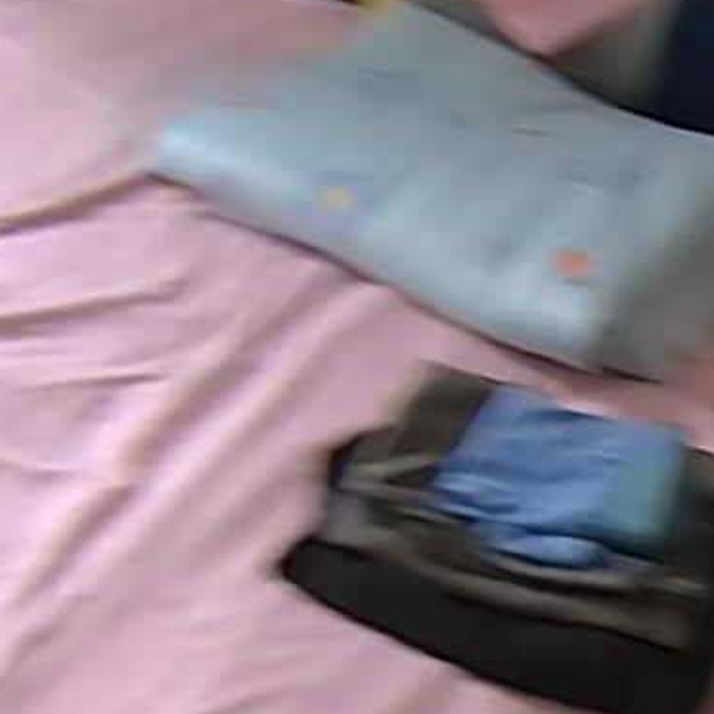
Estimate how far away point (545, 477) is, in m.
0.822
